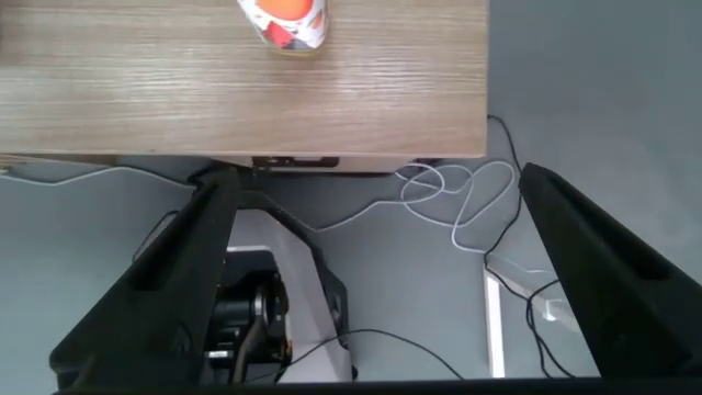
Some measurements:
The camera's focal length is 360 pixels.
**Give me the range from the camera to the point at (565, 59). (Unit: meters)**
1.083

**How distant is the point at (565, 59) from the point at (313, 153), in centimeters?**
106.7

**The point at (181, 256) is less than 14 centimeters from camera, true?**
Yep

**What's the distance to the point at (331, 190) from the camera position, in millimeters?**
1089

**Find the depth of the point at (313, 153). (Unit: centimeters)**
35.2

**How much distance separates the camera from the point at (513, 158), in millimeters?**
1083

